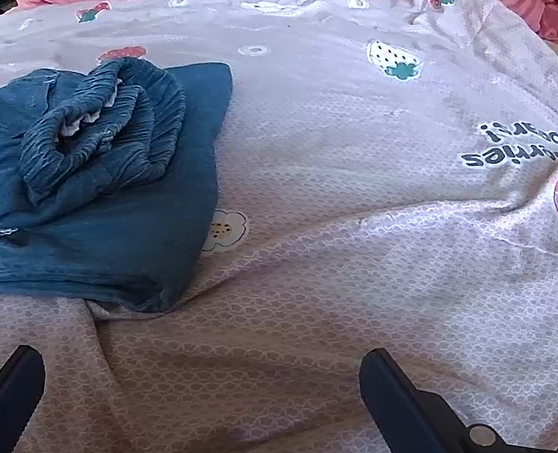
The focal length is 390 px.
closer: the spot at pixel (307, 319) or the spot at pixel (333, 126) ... the spot at pixel (307, 319)
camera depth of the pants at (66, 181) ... 17 centimeters
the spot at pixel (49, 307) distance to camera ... 15 centimeters
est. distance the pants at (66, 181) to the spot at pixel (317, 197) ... 13 centimeters
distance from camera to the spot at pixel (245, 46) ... 41 centimeters
